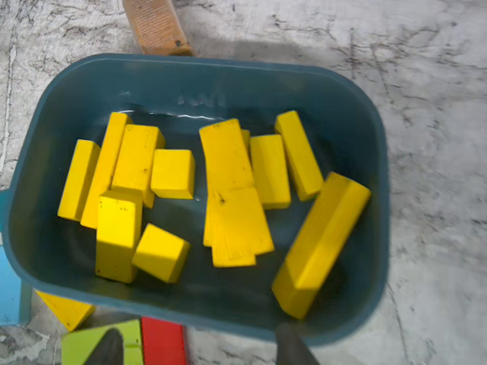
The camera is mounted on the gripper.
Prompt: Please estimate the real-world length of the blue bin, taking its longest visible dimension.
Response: I'd guess 24.5 cm.

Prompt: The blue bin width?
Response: Something like 16.5 cm.

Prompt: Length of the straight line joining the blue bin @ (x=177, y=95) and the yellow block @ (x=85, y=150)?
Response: They're about 8.7 cm apart.

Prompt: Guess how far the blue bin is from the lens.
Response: Close to 28.0 cm.

